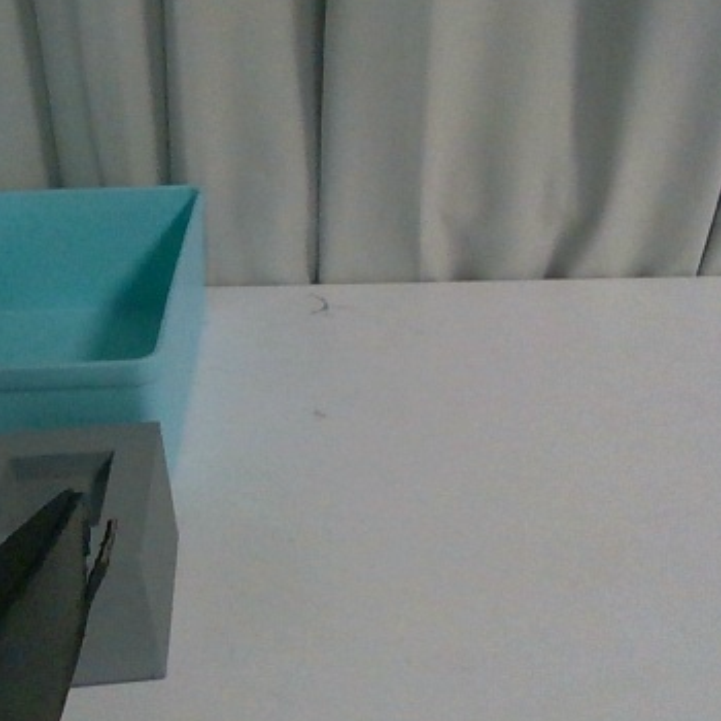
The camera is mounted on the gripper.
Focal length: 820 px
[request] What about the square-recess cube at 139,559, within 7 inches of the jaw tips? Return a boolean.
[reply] false
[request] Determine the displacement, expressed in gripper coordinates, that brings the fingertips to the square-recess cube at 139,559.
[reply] 3.3 inches to the left, 7.3 inches down and 6.4 inches forward
